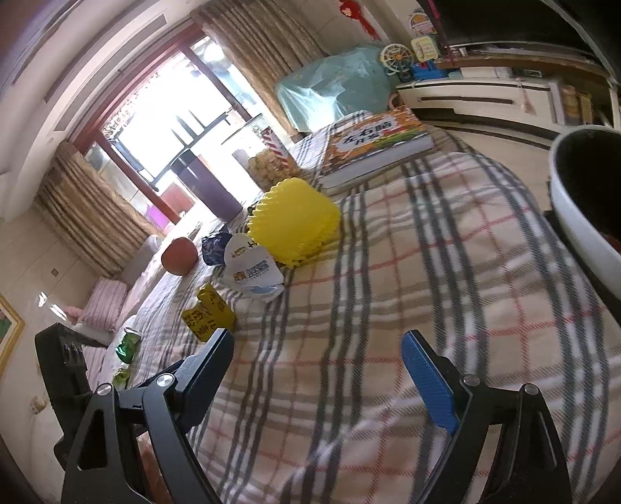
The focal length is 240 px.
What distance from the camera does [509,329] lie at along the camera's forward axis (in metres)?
0.096

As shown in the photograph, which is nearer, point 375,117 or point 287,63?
point 375,117

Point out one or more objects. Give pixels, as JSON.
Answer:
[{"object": "window", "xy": [163, 128]}]

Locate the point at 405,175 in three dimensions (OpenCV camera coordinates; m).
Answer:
(0.098, -0.098, 0.234)

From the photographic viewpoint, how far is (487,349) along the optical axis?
9.8cm

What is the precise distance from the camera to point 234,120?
3.216m

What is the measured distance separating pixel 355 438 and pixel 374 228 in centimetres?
16.7

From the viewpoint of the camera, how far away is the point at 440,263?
15.1 centimetres

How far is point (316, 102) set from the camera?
62.10 inches

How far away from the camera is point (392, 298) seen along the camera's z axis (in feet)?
0.537

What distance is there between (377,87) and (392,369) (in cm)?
187.0

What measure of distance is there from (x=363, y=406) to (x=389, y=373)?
26mm

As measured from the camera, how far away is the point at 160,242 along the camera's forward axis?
6.790 ft

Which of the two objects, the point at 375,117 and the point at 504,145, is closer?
the point at 375,117

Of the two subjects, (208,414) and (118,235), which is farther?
(118,235)

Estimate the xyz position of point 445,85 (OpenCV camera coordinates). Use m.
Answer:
(0.782, -1.089, 0.972)

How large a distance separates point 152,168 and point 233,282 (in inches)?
160.28

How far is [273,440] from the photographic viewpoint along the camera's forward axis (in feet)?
0.459
